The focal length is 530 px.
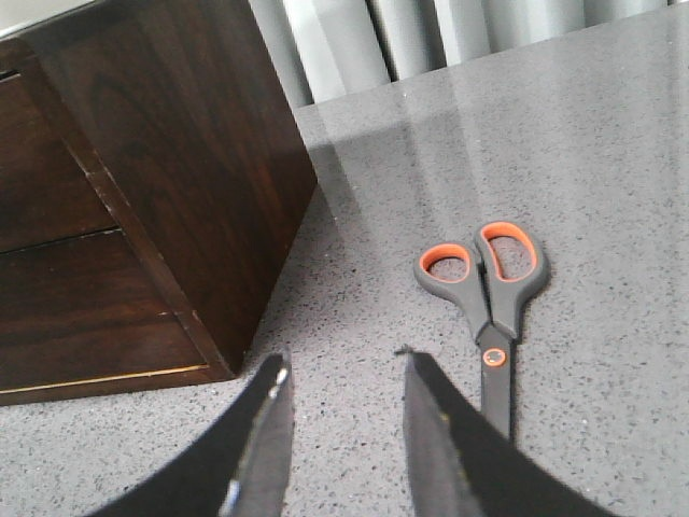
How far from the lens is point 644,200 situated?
0.333 metres

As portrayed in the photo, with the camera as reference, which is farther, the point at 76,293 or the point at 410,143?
the point at 410,143

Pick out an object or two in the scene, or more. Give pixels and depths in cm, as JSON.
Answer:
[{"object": "scissors", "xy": [490, 292], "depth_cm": 29.9}, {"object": "wooden box", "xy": [184, 162], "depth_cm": 29.8}]

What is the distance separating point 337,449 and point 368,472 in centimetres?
2.2

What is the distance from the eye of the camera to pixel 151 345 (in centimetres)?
30.3

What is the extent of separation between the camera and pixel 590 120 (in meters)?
0.440

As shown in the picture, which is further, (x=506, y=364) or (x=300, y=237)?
(x=300, y=237)

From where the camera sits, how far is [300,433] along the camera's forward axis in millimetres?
272

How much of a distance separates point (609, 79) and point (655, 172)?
178 millimetres

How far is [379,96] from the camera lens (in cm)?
66.9

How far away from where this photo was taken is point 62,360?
326mm

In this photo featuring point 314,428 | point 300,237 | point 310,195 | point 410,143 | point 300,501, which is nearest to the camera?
point 300,501

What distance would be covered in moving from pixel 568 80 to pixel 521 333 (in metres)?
0.341

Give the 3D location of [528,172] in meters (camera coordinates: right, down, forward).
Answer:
(0.138, -0.057, 0.406)

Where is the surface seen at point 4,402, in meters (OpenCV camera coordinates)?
(-0.239, 0.108, 0.369)

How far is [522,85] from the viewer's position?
546 millimetres

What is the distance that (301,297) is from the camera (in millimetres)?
368

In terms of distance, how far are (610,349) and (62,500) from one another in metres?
0.294
